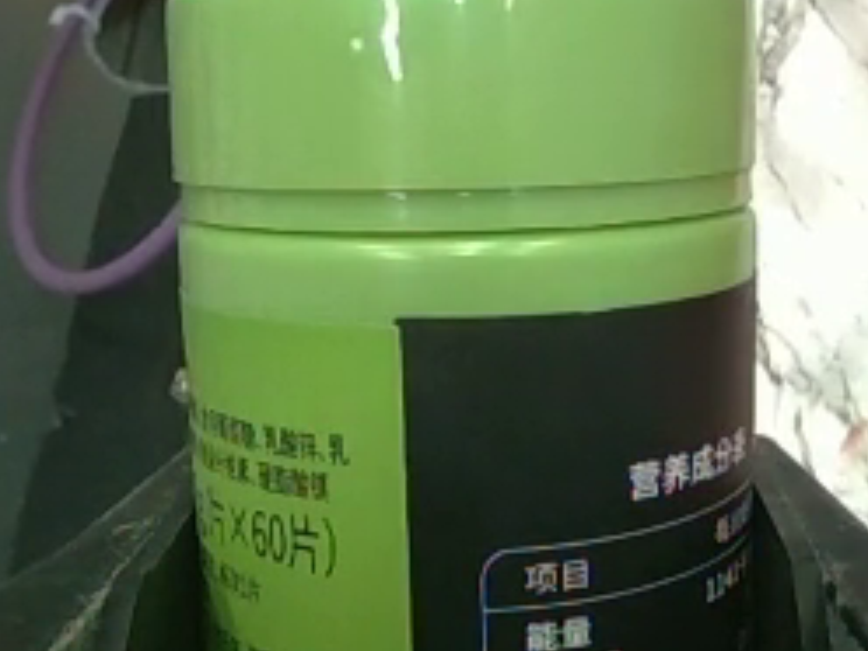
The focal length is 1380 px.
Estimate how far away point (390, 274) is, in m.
0.095
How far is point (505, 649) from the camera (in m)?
0.099
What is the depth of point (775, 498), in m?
0.124
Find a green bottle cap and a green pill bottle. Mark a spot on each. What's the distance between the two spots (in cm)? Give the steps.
Green bottle cap: pixel (481, 89), depth ≈ 9.4 cm
Green pill bottle: pixel (474, 239), depth ≈ 9.5 cm
Offset in the image plane ≈ 1.0 cm
Depth offset = 9.5 - 9.4 = 0.1 cm
Distance = √(offset in the image plane² + depth offset²) = √(1.0² + 0.1²) = 1.0 cm
